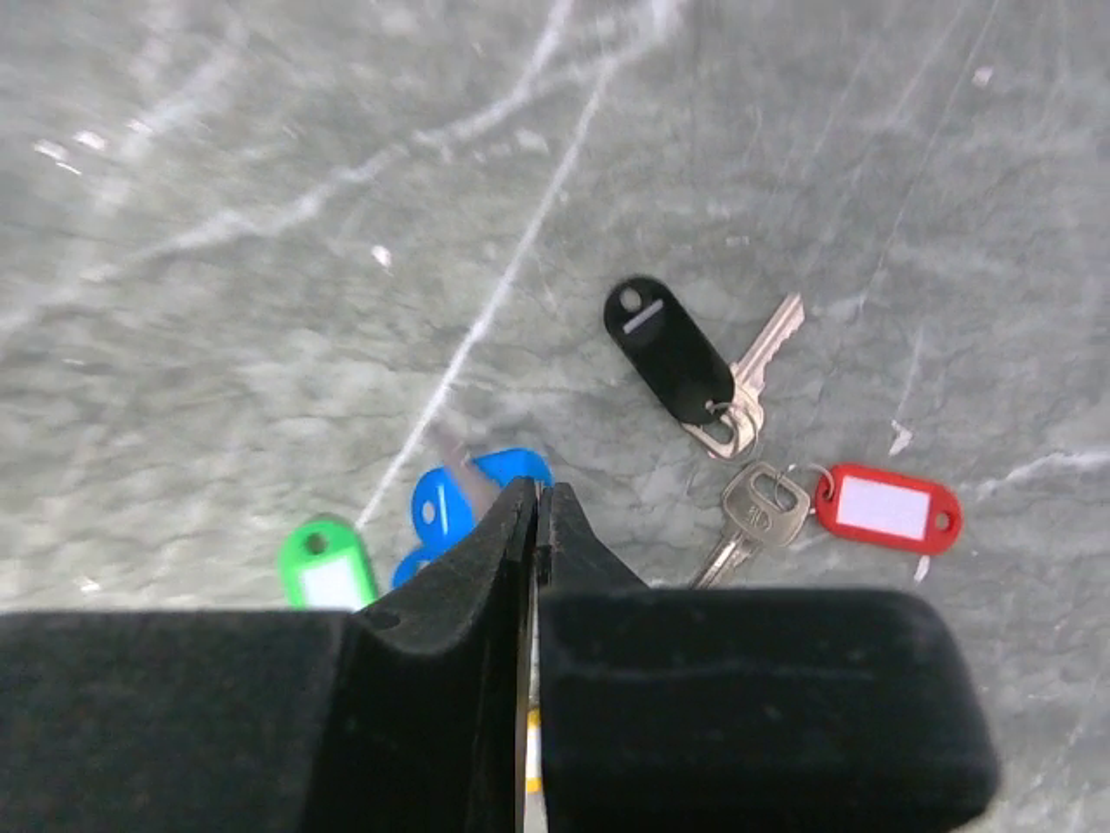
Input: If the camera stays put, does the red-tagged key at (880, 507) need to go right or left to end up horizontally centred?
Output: Left.
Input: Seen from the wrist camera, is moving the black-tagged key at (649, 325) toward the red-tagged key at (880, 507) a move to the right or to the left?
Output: Right.
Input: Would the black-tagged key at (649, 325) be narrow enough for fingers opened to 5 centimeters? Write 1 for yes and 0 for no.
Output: 1
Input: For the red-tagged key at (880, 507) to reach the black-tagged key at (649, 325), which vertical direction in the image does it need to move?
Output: Up.
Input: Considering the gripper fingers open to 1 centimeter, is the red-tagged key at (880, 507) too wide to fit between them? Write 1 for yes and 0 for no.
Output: 1
